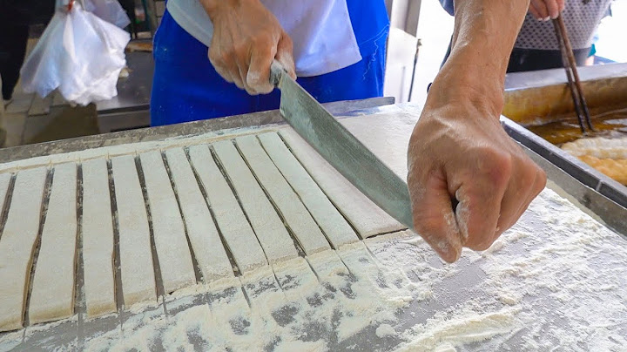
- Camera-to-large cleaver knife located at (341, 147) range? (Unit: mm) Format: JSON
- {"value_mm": 849}
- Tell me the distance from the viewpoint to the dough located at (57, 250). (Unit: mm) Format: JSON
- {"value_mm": 848}
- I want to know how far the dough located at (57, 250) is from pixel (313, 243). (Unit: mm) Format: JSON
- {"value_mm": 329}
